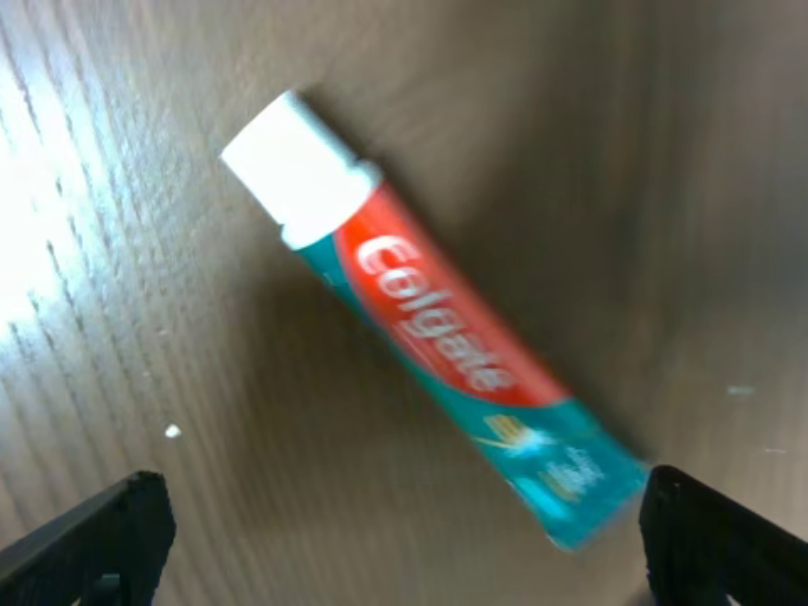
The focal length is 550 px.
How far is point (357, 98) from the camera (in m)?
0.120
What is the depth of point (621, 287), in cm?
15.0
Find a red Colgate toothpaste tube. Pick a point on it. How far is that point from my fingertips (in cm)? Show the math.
Where the fingertips would meet: at (388, 498), depth ≈ 9.5 cm
Red Colgate toothpaste tube: at (574, 473), depth ≈ 15.2 cm
Ahead = object depth - fingertip depth = 15.2 - 9.5 = 5.7 cm
Right of the fingertips ≈ 5.2 cm
Down from the fingertips ≈ 1.3 cm
Total distance = √(ahead² + right² + down²) = √(5.7² + 5.2² + 1.3²) = 7.8 cm
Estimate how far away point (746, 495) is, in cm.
18.7
